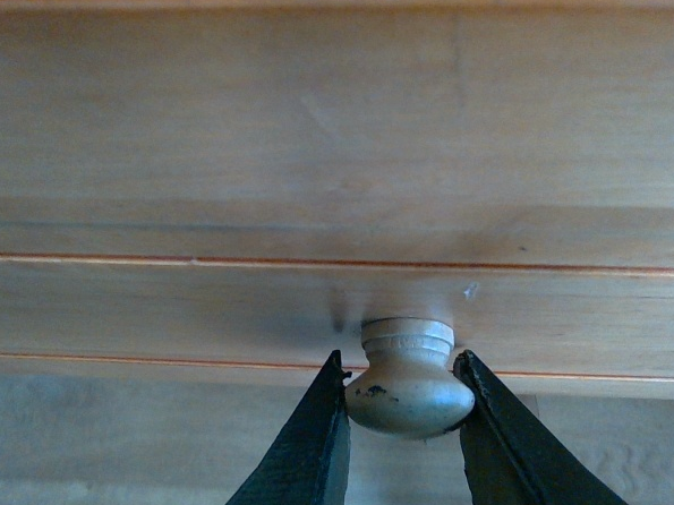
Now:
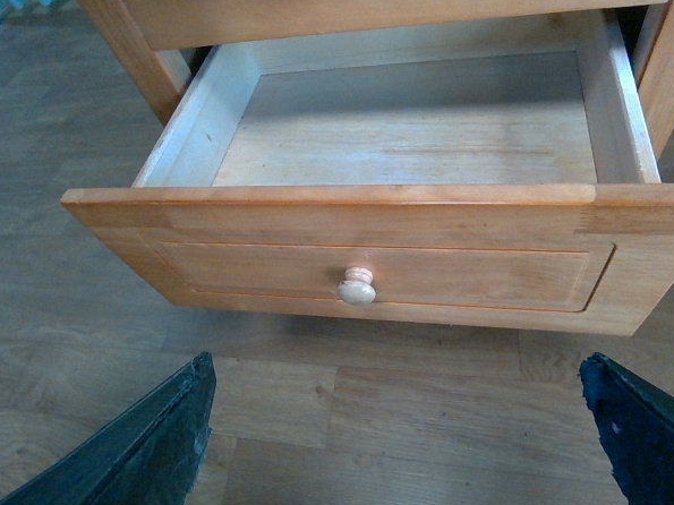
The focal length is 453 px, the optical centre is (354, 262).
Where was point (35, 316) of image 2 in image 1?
out of view
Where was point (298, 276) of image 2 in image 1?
out of view
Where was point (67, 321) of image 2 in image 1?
out of view
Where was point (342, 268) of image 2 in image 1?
out of view
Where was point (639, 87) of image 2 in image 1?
out of view
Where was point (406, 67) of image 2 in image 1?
out of view
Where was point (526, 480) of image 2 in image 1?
out of view
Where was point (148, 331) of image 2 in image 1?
out of view
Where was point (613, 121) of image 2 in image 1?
out of view
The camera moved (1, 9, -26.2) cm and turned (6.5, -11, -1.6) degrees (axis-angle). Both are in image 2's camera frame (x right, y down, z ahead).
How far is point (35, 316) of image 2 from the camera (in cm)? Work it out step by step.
Same point in image 1: out of view, so can't triangulate
Estimated depth ≈ 80.4 cm
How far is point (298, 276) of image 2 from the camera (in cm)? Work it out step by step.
Same point in image 1: out of view, so can't triangulate
Estimated depth ≈ 31.2 cm
